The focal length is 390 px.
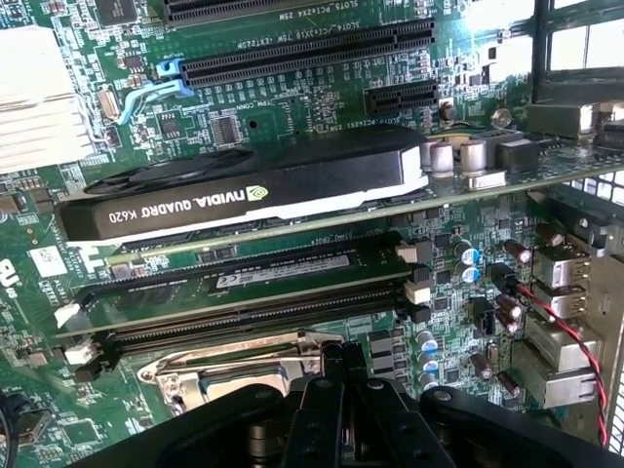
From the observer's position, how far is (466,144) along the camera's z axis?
9.8 cm

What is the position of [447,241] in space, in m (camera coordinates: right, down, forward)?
(0.061, 0.001, 0.173)

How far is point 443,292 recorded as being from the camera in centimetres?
18.4

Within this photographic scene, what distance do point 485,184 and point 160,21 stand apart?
12.2 centimetres

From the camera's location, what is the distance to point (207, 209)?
0.287ft

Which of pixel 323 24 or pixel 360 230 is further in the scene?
pixel 360 230

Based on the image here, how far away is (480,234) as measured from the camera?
0.570 feet

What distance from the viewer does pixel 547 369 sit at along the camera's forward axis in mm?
177

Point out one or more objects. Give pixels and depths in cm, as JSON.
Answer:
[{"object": "heatsink", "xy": [34, 108], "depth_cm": 13.2}]

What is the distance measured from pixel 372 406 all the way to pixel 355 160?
0.060 metres

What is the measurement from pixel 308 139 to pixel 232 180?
0.182 feet

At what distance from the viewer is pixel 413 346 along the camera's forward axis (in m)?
0.195

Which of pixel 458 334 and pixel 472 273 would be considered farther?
pixel 458 334

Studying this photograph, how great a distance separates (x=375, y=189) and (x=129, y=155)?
0.355 feet

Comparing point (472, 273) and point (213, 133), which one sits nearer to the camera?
point (213, 133)

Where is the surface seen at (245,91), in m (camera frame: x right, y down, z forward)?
(-0.025, -0.056, 0.144)

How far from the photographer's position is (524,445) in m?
0.079

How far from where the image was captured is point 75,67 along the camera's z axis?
5.40 inches
